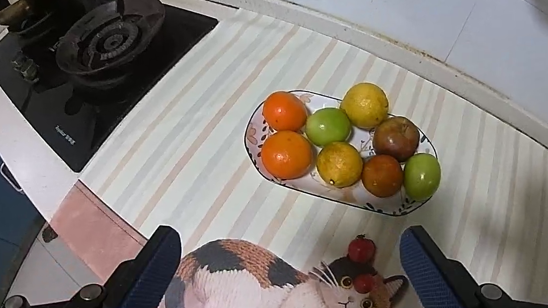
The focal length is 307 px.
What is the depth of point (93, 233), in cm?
35.8
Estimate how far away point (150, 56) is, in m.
0.521
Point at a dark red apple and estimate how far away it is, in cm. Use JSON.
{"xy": [395, 136], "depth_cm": 38.0}
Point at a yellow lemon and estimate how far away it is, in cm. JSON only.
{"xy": [364, 105], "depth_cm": 38.9}
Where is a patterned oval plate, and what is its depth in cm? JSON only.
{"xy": [391, 210], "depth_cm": 37.1}
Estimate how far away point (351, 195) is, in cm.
38.9
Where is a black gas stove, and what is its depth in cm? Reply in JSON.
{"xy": [107, 54], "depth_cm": 49.6}
